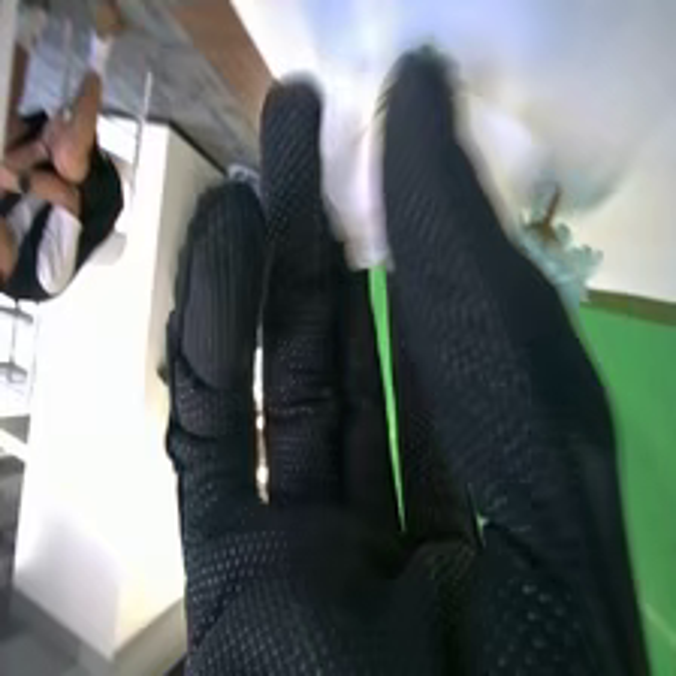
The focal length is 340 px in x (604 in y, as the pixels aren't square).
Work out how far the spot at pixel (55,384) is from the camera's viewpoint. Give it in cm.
approximately 273.5 centimetres
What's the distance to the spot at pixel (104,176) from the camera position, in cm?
approximately 171.6 centimetres
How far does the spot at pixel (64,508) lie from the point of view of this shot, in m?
approximately 2.658 metres
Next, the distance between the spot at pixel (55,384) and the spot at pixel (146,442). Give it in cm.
approximately 77.3 centimetres
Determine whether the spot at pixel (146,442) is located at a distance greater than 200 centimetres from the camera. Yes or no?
yes
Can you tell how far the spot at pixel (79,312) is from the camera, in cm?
approximately 273.6 centimetres
